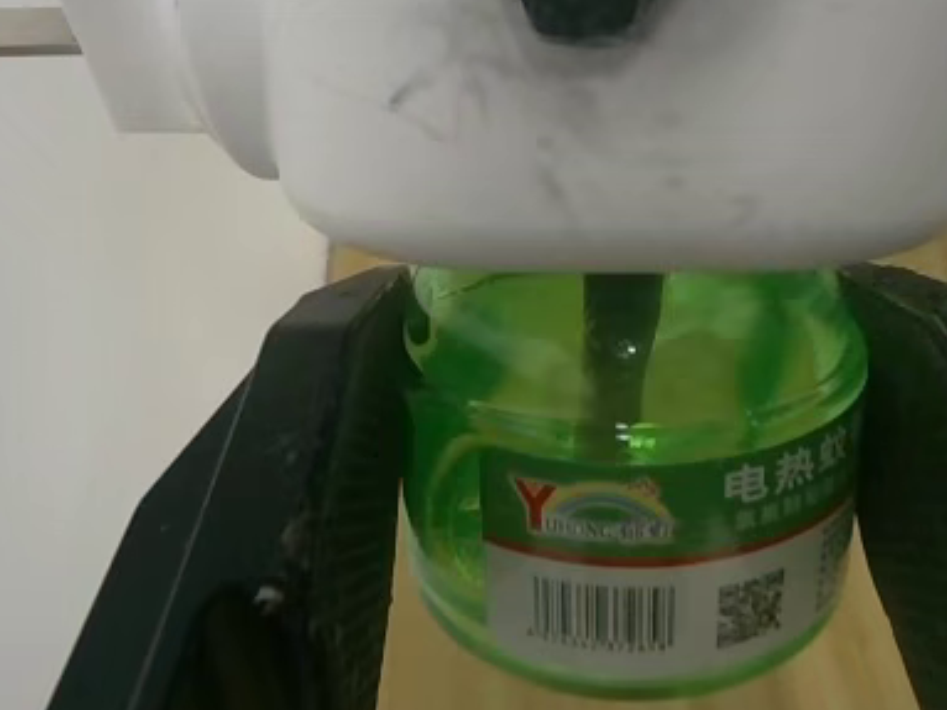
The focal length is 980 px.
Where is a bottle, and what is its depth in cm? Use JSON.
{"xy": [631, 468], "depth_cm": 7.2}
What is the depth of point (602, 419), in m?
0.07
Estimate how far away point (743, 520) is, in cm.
7.3
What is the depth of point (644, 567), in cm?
7.4
